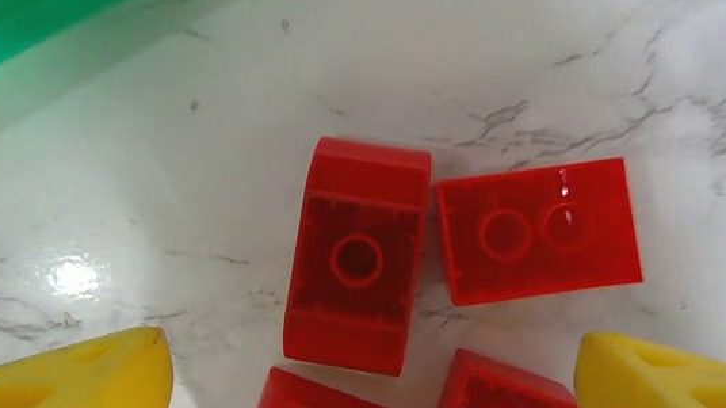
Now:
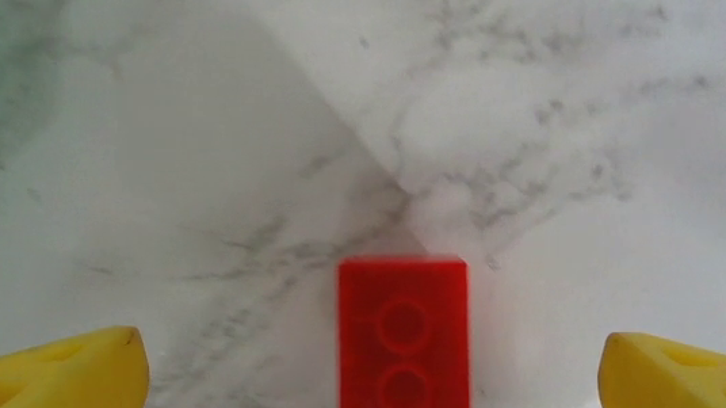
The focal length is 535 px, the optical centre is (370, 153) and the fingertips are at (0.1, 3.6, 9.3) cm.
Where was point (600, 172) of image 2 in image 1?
out of view
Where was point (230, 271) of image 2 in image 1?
[464, 141]
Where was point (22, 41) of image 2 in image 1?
out of view
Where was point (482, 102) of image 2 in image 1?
out of view
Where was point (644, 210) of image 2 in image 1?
out of view
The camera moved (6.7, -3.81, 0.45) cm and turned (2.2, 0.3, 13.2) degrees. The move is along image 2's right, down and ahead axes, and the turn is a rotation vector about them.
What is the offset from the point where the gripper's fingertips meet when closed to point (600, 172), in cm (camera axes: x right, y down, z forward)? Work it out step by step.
Match in image 1: out of view, so can't triangulate
Depth ≈ 15.1 cm
Right of the camera = (x - centre x) * depth / focal length = (600 - 370) * 15.1 / 535 = 6.5 cm
Down from the camera = (y - centre y) * depth / focal length = (172 - 153) * 15.1 / 535 = 0.5 cm
Offset = (right, down, depth) - fingertips = (6.5, 0.5, 15.1) - (0.1, 3.6, 9.3) = (6.4, -3.1, 5.8) cm
Is that point where the fingertips would close? no
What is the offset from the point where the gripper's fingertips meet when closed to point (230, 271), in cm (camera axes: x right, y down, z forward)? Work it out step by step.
Match in image 1: (464, 141)
Lens distortion: small
With the camera's turn undone = (464, 141) rotated by (-2.2, -0.3, -13.2) degrees = (458, 141)
Shift in x = 458 - 230 = 228 px
Pixels from centre = 458 - 370 = 88 px
Depth = (focal length * move right - pixels from centre * move ahead) / shift = (535 * 6.7 - 88 * 0.45) / 228 = (3584.5 - 39.6) / 228 = 3544.9 / 228 = 15.5 cm
Right of the camera = (x - centre x) * depth / focal length = (230 - 370) * 15.5 / 535 = -4.1 cm
Down from the camera = (y - centre y) * depth / focal length = (271 - 153) * 15.5 / 535 = 3.4 cm
Offset = (right, down, depth) - fingertips = (-4.1, 3.4, 15.5) - (0.1, 3.6, 9.3) = (-4.2, -0.2, 6.2) cm
Is that point where the fingertips would close? no
